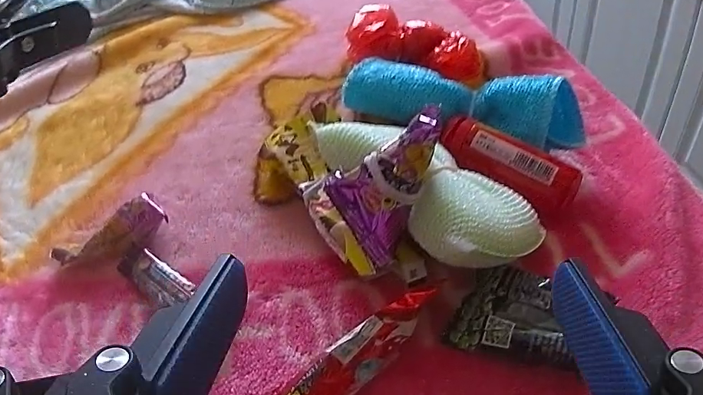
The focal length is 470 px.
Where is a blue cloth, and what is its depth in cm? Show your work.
Pixel: (457, 99)
Opposite edges: (343, 93), (580, 115)
Apparent span = √((580 − 343)² + (115 − 93)²) = 238 px
Actual span ≈ 16.3 cm
Distance from the camera = focal length × actual span ÷ apparent span = 470 × 16.3 ÷ 238 = 32.2 cm
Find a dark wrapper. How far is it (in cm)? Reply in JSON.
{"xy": [504, 320], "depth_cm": 20.8}
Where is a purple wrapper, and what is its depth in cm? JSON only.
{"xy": [373, 191], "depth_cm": 23.0}
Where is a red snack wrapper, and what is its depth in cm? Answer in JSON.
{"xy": [343, 374], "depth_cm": 18.9}
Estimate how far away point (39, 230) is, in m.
0.26
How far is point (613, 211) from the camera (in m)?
0.28
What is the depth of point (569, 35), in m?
1.22
